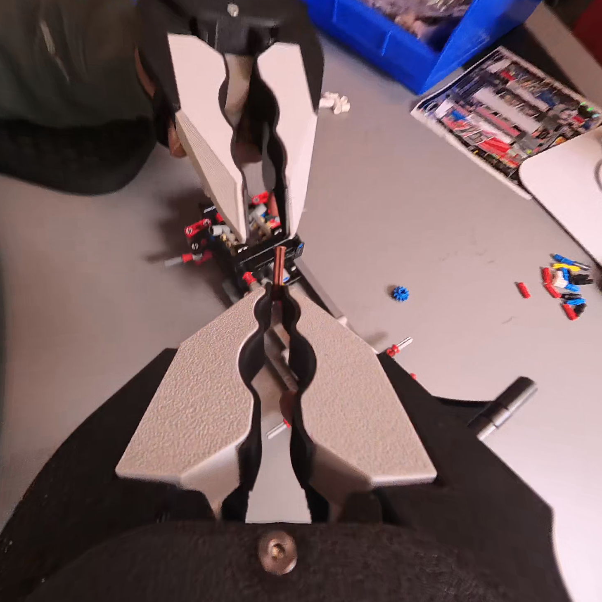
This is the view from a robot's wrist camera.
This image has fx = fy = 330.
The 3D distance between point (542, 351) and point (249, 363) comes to 30.2 cm.
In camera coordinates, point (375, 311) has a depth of 29.4 cm.
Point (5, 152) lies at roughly 28.6 cm from the camera.
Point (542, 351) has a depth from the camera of 30.1 cm.
